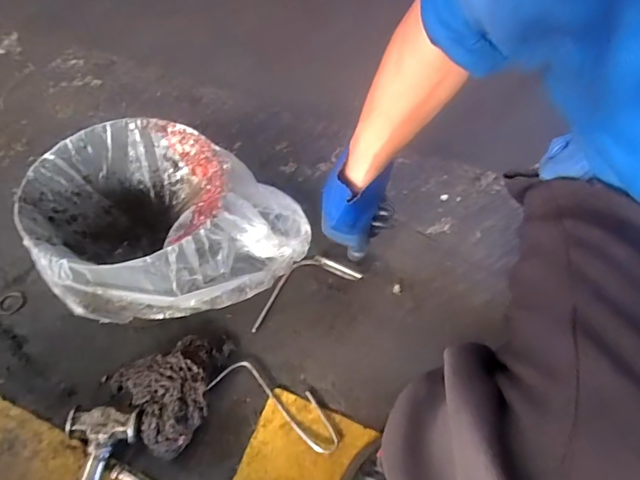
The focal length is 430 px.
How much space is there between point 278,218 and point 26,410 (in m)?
0.483

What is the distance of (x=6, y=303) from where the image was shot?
0.675 meters

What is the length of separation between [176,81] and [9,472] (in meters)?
0.893

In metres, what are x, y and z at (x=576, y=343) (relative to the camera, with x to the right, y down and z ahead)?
(0.112, 0.045, 0.198)

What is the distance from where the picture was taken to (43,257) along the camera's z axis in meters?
0.524

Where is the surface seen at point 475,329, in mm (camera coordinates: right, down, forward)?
(248, 144, 716)

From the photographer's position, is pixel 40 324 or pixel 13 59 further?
pixel 13 59

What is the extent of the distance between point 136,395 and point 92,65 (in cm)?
87.0

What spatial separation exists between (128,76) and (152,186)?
49.9 centimetres

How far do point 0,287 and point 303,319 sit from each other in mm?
509

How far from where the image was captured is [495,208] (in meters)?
0.873

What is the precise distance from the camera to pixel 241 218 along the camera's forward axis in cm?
64.6

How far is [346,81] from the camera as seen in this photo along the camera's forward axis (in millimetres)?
1079

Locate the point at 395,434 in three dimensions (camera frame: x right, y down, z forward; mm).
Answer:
(45, 118, 265)

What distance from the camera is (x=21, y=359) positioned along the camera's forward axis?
24.48 inches

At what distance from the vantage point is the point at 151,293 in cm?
57.2

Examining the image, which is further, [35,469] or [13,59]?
[13,59]

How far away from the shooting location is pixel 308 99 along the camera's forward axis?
1035 millimetres

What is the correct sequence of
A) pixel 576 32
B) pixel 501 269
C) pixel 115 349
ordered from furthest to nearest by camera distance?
pixel 501 269, pixel 115 349, pixel 576 32

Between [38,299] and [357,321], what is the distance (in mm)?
527

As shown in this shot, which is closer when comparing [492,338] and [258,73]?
[492,338]

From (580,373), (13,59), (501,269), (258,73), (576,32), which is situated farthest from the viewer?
(258,73)

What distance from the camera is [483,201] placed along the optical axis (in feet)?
2.898
